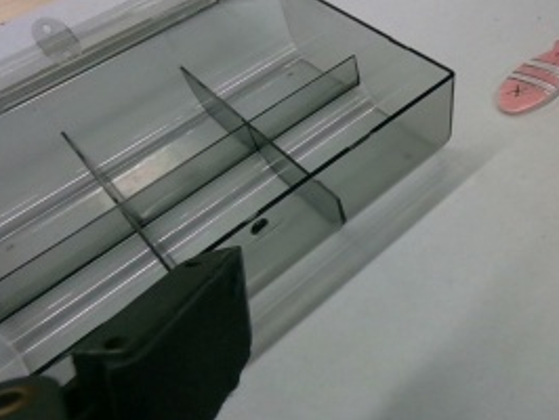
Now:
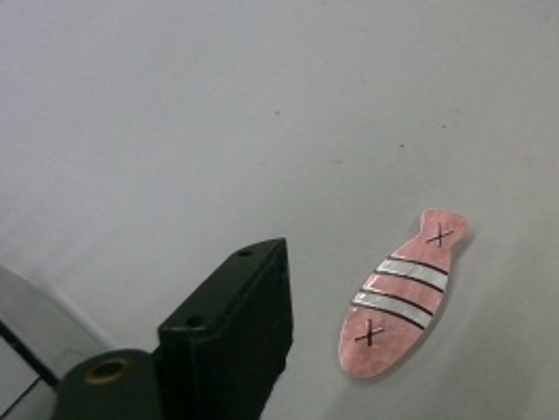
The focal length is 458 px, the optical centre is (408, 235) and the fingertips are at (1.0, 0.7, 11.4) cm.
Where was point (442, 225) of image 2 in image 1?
out of view
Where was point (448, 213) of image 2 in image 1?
out of view
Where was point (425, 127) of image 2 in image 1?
[557, 7]
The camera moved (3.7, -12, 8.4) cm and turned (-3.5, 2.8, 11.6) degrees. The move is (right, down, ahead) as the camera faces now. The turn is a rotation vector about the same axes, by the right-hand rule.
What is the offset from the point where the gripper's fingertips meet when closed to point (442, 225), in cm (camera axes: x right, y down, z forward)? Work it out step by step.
In image 1: out of view, so can't triangulate
Depth by eye ~ 15.1 cm
Right of the camera = (x - centre x) * depth / focal length = (442 - 408) * 15.1 / 458 = 1.1 cm
Down from the camera = (y - centre y) * depth / focal length = (225 - 235) * 15.1 / 458 = -0.3 cm
Offset = (right, down, depth) - fingertips = (1.1, -0.3, 15.1) - (1.0, 0.7, 11.4) = (0.1, -1.0, 3.7) cm
Between the fingers? no
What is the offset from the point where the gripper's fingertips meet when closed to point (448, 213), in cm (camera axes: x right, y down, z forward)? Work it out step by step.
In image 1: out of view, so can't triangulate
Depth by eye ~ 15.3 cm
Right of the camera = (x - centre x) * depth / focal length = (448 - 408) * 15.3 / 458 = 1.3 cm
Down from the camera = (y - centre y) * depth / focal length = (213 - 235) * 15.3 / 458 = -0.7 cm
Offset = (right, down, depth) - fingertips = (1.3, -0.7, 15.3) - (1.0, 0.7, 11.4) = (0.3, -1.4, 3.9) cm
Between the fingers? no
